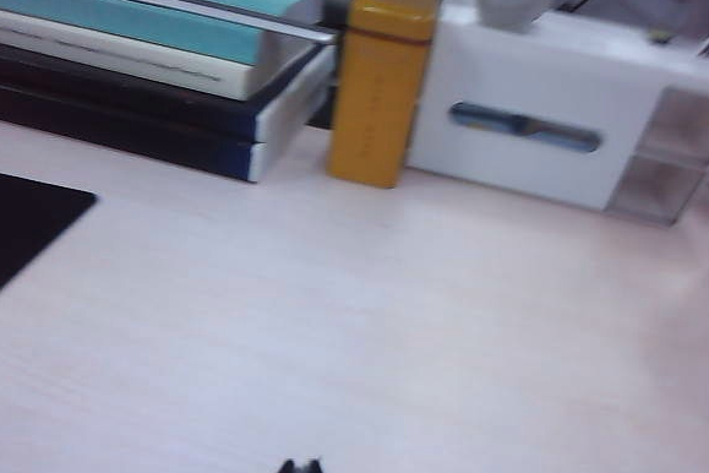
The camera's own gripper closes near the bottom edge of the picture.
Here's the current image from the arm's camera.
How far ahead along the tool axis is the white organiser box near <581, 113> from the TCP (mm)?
359

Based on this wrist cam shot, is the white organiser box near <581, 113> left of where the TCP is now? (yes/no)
No.

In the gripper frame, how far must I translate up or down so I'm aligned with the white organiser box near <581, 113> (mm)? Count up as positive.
-54

